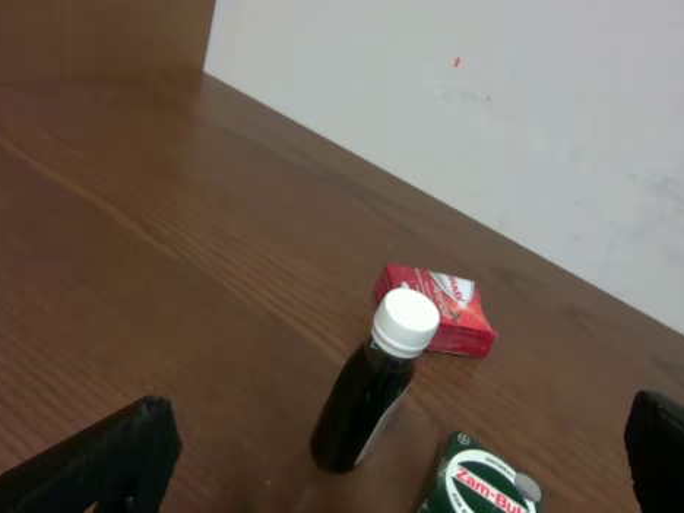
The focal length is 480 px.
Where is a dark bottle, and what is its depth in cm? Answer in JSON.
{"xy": [376, 376], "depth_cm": 22.9}
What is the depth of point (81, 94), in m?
0.521
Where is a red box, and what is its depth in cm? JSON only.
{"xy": [466, 335], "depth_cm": 37.6}
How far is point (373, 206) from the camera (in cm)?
56.2
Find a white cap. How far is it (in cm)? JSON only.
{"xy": [405, 325], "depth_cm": 21.7}
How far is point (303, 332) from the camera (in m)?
0.350
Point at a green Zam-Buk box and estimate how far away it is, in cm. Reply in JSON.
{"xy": [480, 485], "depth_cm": 26.3}
